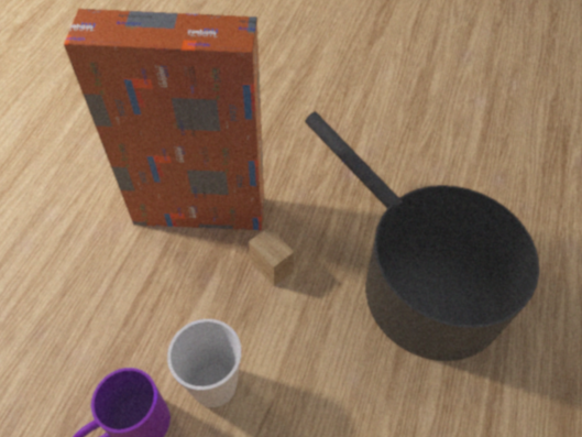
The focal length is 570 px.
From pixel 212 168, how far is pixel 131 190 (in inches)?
4.98

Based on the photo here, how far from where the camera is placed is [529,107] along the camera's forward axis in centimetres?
98.6

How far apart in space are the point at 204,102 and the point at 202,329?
10.02 inches

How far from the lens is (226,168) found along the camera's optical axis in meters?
0.718

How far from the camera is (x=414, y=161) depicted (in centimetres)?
91.3

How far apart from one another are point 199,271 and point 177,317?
2.86 inches

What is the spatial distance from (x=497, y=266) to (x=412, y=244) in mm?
121

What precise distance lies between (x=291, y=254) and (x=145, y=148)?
0.229 metres

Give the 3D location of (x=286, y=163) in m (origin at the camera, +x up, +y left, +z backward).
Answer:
(0.088, 0.007, -0.906)

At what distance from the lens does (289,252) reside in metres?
0.751

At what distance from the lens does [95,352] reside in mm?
729

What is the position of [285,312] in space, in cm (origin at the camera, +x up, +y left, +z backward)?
(-12.5, 0.7, -76.3)

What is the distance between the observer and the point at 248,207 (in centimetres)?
78.6

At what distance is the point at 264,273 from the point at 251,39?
1.094 feet

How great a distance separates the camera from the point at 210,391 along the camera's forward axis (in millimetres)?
610

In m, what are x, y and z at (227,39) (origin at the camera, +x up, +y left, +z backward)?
(0.182, 0.065, -0.573)

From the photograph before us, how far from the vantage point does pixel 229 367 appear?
0.707 meters

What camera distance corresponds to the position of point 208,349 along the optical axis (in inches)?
27.08
